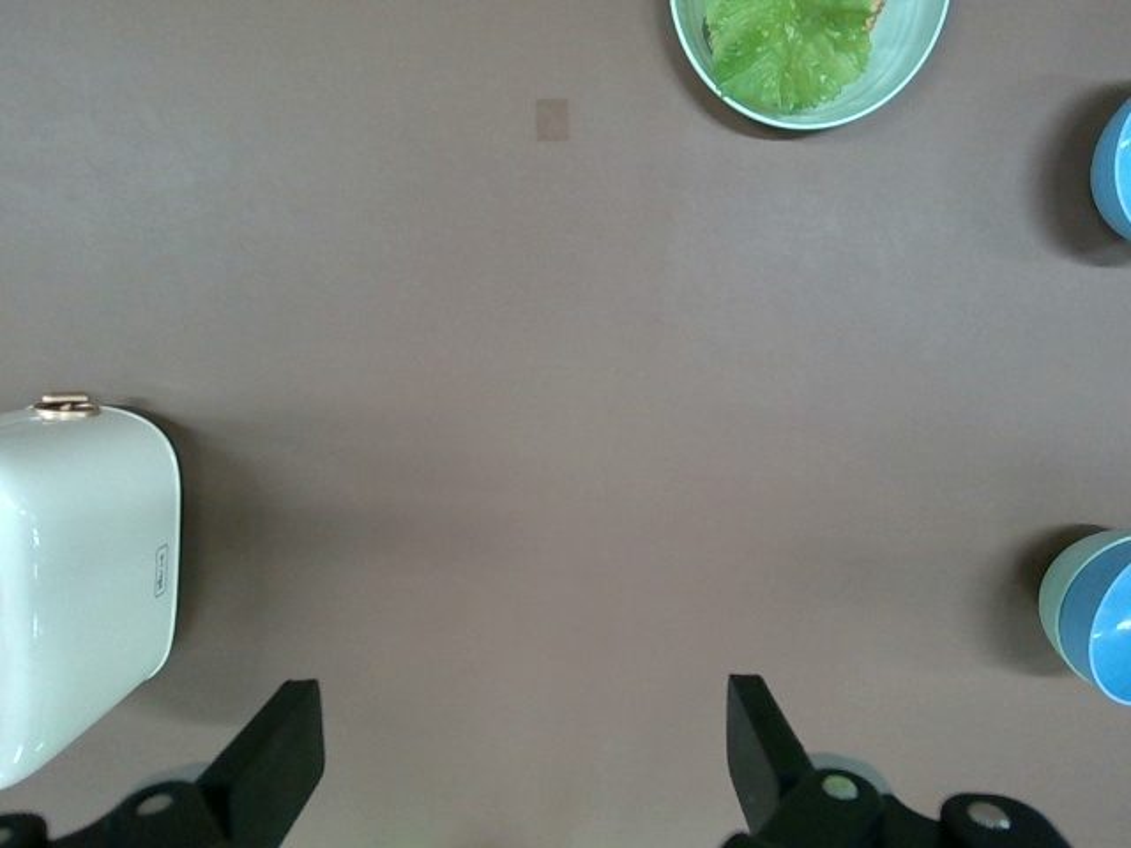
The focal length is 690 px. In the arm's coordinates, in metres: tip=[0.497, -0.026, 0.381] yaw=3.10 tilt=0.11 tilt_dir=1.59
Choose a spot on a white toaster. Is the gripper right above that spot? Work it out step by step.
White toaster: at (89, 472)
Going straight down, the gripper lands at: (554, 412)
Gap right in the picture ~ -0.307 m
Gap up in the picture ~ -0.015 m
Picture right, in the arm's axes = (cos(yaw), sin(yaw)) = (cos(3.10), sin(3.10)) = (-0.999, 0.042)
Picture up, in the arm's axes = (-sin(yaw), cos(yaw)) = (-0.042, -0.999)
Move = gap right * picture right + gap up * picture up = -0.307 * (-0.999, 0.042) + (-0.015) * (-0.042, -0.999) = (0.307, 0.002) m
Target = tip + move = (0.497, -0.026) + (0.307, 0.002) = (0.804, -0.024) m
Distance to move = sqrt(0.307**2 + 0.002**2) = 0.307 m
Lined up (within 0.02 m)? 0.307 >= 0.02, so no
